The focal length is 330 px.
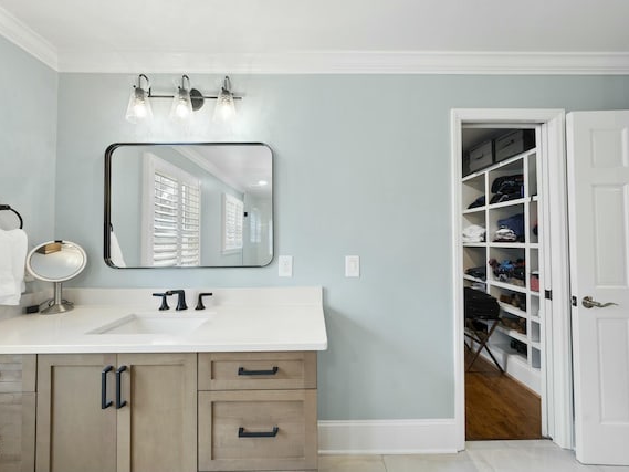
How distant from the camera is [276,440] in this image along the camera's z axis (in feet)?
4.29

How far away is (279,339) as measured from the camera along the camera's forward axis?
1336 millimetres

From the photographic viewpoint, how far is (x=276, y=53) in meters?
1.95

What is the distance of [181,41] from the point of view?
186 cm

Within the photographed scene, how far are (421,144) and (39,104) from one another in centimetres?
221

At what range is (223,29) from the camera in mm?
1751

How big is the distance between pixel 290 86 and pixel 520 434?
2610 millimetres

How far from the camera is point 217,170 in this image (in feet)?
6.55

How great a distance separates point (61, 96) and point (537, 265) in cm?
357

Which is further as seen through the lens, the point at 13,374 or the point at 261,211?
the point at 261,211

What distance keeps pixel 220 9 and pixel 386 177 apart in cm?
122

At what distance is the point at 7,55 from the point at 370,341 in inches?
97.3

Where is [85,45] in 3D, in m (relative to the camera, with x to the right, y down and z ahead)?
(-1.31, -1.09, 1.90)

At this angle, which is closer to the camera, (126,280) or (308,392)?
(308,392)

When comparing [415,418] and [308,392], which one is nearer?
[308,392]

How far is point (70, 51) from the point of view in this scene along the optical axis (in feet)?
6.36

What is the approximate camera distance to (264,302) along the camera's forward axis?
1950mm

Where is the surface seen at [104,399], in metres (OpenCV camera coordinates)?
(-0.81, 0.63, 1.28)

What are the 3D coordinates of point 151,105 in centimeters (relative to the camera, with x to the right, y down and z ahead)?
(-97, -78, 199)

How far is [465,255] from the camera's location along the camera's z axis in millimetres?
3966

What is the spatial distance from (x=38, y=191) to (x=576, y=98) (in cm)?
320
